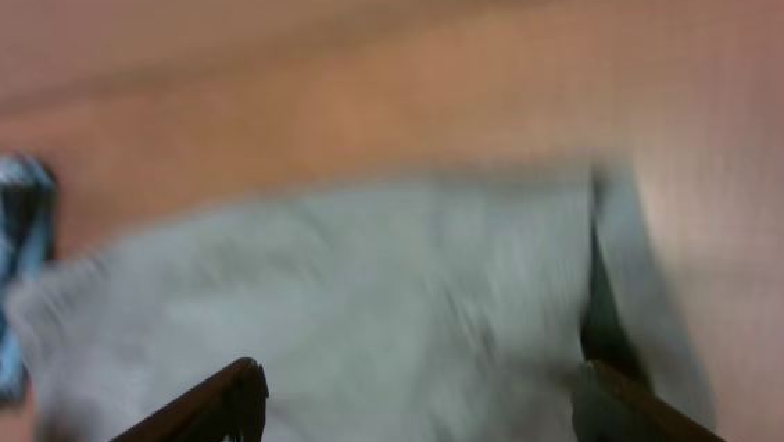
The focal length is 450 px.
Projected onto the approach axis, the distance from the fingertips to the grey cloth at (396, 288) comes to 16.8 cm.
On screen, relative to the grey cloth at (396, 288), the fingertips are lower.
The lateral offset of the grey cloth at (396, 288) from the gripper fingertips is 1.5 cm to the left.
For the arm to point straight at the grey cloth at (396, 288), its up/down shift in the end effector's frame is 8.7 cm down.
